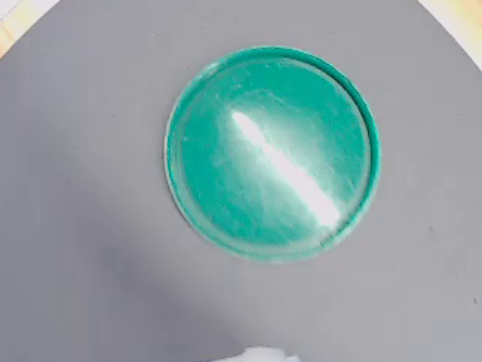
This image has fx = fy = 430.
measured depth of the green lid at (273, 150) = 16.9 cm.
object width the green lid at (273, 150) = 8.7 cm.
